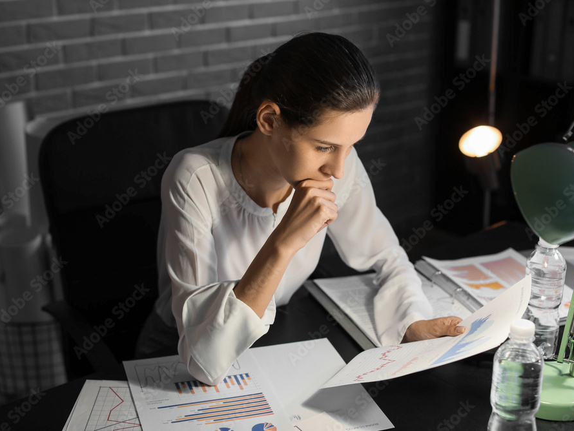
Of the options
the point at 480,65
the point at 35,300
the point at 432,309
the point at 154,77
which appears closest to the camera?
the point at 432,309

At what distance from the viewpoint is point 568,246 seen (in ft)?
5.14

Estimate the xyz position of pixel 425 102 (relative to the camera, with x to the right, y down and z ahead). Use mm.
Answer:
(702, -574, 3244)

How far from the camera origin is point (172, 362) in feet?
3.71

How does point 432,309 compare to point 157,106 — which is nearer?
point 432,309

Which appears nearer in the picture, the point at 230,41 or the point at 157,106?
the point at 157,106

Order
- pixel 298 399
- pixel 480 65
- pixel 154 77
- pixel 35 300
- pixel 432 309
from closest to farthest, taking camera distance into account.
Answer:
pixel 298 399 < pixel 432 309 < pixel 35 300 < pixel 154 77 < pixel 480 65

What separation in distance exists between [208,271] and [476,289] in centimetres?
56

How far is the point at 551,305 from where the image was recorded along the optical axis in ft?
3.85

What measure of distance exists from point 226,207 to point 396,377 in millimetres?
504

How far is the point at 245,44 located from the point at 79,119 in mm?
1330

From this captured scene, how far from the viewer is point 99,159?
143 cm

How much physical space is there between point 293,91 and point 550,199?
0.49 meters

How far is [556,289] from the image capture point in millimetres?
1170

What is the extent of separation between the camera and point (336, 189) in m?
1.44

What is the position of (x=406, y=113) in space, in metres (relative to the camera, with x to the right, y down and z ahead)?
(0.60, -0.51, 3.20)

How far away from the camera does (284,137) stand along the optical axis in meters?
1.19

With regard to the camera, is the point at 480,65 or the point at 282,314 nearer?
the point at 282,314

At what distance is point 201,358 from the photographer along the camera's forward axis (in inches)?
41.0

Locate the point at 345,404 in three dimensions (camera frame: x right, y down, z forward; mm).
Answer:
(93, 300, 1015)

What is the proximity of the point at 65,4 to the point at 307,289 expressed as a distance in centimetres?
140

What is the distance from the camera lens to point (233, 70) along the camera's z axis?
2.61m

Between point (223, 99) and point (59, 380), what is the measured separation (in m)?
1.25
